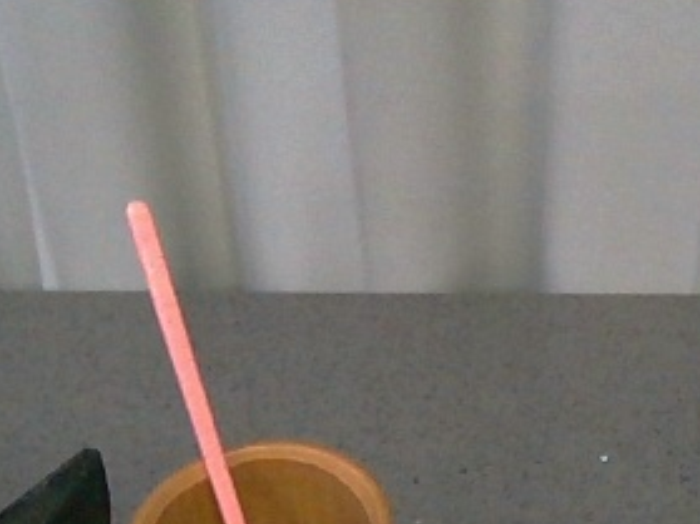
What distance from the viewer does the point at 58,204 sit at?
640 millimetres

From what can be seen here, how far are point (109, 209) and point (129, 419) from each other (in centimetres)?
15.5

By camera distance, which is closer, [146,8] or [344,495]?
[344,495]

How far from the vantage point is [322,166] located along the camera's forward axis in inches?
23.85

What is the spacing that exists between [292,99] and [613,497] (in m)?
0.28

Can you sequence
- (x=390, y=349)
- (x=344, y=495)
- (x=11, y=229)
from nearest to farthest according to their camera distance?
(x=344, y=495) < (x=390, y=349) < (x=11, y=229)

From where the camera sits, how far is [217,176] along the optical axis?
0.66 metres

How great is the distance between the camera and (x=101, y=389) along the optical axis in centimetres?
57.1

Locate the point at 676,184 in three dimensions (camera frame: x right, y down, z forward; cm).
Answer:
(19.7, -4.7, 59.2)

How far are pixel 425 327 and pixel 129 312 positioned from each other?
0.19 meters

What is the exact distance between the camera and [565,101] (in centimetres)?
58.3

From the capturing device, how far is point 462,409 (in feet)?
1.76

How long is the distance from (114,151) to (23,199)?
7.9 cm

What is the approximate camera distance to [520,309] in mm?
621

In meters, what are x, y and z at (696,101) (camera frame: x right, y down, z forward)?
(0.200, -0.093, 0.563)

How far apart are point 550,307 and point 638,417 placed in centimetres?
11.5

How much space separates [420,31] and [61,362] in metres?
0.28

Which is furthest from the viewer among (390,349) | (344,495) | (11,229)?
(11,229)

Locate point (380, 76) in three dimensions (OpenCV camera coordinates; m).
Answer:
(0.018, -0.107, 0.575)

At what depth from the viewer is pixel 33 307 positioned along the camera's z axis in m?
0.65

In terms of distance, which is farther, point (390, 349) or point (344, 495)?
point (390, 349)

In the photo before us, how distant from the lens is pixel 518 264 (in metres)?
0.67
